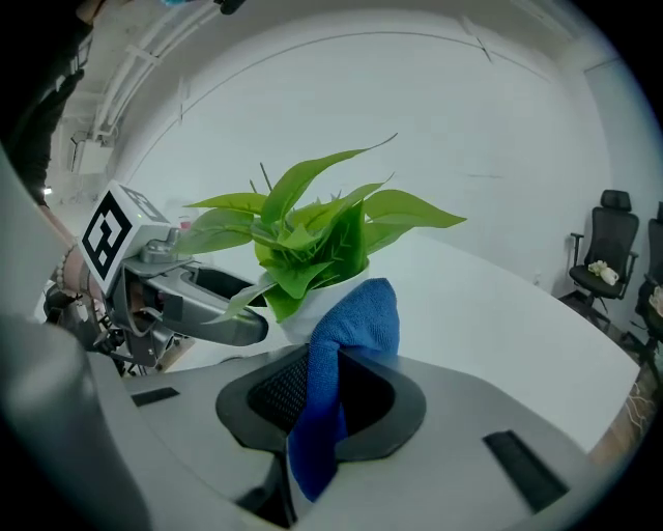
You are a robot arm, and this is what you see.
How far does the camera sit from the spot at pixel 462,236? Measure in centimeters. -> 70.1 cm
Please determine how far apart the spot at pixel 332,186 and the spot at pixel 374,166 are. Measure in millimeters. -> 234 mm
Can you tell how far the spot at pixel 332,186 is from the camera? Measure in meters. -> 0.747 m
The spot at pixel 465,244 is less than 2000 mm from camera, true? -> Yes
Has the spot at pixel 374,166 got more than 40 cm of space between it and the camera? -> Yes
